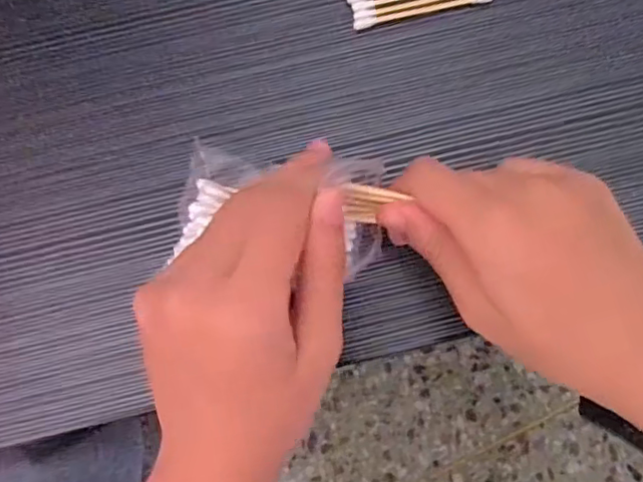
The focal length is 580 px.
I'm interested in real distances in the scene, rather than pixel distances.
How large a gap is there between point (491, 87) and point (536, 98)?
1.08 inches

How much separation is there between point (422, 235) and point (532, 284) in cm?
4.5

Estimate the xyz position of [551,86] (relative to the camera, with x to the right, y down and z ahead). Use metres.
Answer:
(0.137, -0.092, 0.342)

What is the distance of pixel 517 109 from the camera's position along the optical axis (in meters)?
0.351

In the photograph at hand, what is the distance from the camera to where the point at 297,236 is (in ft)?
0.648

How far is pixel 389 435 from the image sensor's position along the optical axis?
2.336 ft

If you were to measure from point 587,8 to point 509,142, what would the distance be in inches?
3.35

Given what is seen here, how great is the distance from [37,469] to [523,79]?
348 millimetres

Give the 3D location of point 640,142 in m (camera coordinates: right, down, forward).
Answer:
(0.182, -0.056, 0.326)

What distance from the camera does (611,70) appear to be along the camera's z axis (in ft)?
1.076

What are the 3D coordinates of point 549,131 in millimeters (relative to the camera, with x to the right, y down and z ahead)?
(138, -67, 348)

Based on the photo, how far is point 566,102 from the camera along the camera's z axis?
0.341m

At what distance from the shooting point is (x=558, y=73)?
0.339 m

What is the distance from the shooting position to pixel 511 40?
1.121 feet

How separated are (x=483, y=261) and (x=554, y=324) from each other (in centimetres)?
3.3

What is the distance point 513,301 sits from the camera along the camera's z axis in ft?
0.671

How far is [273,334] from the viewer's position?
7.45 inches

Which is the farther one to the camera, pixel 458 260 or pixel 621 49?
pixel 621 49
